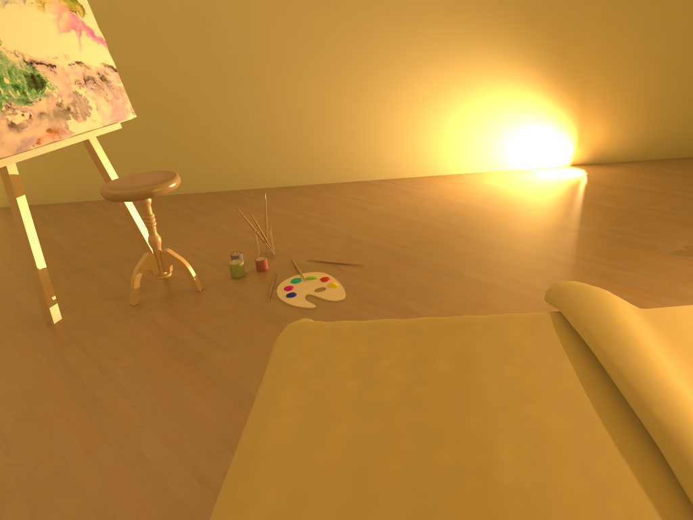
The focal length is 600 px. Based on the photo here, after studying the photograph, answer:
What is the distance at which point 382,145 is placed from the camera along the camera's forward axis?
4.22 metres

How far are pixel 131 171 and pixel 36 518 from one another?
324 centimetres

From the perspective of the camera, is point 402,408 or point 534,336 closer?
point 402,408

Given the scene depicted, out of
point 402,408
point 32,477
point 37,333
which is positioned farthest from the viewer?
point 37,333

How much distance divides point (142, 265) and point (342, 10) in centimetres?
218

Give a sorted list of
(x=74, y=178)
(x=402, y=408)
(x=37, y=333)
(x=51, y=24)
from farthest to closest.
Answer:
(x=74, y=178) → (x=51, y=24) → (x=37, y=333) → (x=402, y=408)

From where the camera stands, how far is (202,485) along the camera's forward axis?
1.68m

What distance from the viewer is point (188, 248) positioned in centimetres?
342

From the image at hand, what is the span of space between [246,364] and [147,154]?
2.69m

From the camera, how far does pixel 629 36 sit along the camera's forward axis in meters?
3.80

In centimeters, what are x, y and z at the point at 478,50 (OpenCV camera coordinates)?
(86, -136, 391)

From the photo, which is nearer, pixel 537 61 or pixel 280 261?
pixel 280 261

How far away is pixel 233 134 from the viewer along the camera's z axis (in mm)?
4282

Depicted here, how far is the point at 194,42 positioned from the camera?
13.3 feet

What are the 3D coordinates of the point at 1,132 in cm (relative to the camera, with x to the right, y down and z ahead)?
(-145, -54, 252)

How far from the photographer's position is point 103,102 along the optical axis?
305 cm

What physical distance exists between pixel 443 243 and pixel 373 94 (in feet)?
4.80

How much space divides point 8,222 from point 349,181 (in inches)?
96.4

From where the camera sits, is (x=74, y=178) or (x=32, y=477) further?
(x=74, y=178)

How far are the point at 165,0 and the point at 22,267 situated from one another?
1.95 meters

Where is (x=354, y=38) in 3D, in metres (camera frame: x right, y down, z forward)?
(0.06, -1.46, 3.95)

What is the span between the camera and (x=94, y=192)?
15.0ft

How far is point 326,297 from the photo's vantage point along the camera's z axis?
8.72ft
